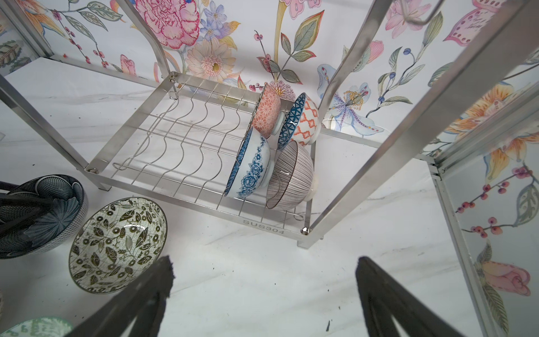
Estimate how much forward motion is left before the fingertips come level with the leaf-patterned bowl near 118,242.

15.0 centimetres.

What distance separates the brown-and-white bowl near 292,184 from the camera?

25.8 centimetres.

The blue floral bowl near 253,165 within 10 centimetres of the fingers' ends? Reply YES or NO.

NO.

how far left or right do the fingers have to go to be in line with the leaf-patterned bowl near 118,242

22.3 centimetres to the left.

